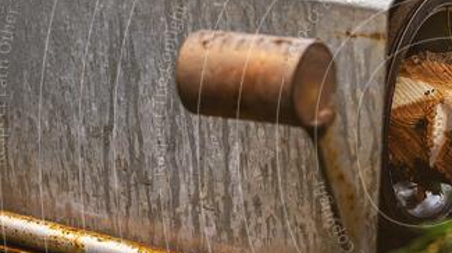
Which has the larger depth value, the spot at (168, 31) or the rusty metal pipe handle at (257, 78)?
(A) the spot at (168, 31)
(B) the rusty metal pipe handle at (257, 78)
(A)

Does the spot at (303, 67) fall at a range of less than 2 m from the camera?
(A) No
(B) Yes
(B)

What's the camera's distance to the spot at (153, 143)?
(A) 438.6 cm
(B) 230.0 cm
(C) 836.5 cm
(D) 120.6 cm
(D)

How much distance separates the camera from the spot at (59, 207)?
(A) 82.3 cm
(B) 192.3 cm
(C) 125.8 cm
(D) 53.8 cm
(C)

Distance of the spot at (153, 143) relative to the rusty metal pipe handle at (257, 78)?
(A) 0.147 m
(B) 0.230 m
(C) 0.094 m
(B)

